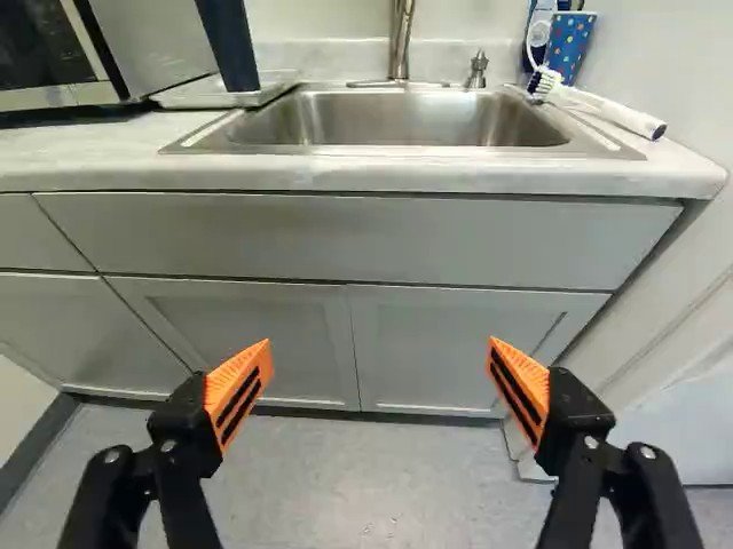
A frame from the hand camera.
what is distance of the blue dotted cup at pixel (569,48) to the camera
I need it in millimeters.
620 mm

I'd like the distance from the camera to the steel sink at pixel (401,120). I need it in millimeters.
701 mm

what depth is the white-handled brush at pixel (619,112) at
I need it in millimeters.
418 mm

